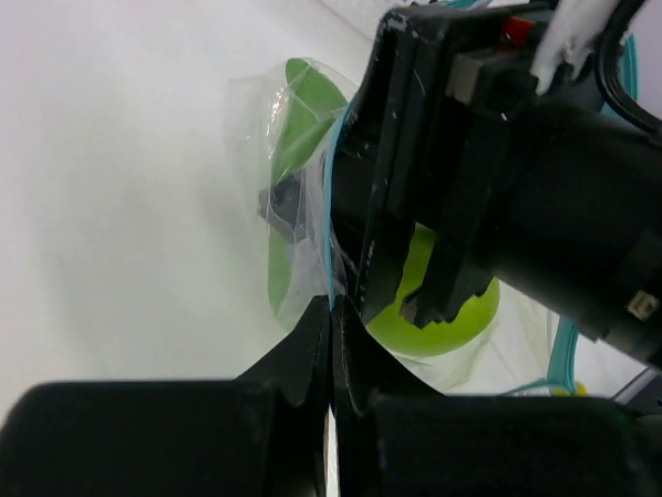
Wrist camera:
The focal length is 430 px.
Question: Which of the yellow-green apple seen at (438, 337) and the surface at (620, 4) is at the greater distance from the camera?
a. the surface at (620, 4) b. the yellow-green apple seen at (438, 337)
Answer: b

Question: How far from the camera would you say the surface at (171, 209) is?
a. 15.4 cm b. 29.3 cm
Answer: b

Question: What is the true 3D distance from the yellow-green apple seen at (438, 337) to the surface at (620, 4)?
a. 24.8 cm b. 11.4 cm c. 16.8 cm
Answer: b

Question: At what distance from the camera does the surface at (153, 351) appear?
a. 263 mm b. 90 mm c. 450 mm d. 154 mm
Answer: a

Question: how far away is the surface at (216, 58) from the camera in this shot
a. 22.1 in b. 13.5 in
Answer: b

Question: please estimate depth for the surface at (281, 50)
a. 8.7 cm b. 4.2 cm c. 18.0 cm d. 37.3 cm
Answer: d

